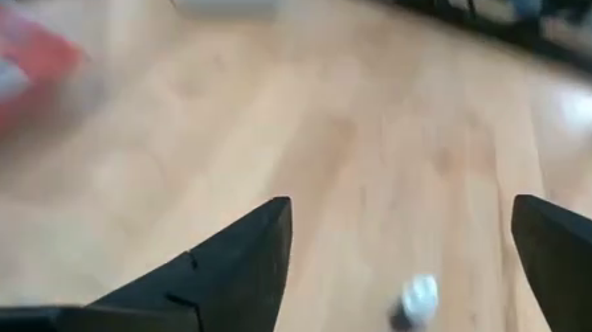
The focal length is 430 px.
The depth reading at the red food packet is 11.6 inches.
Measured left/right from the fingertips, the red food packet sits 10.2 inches left.
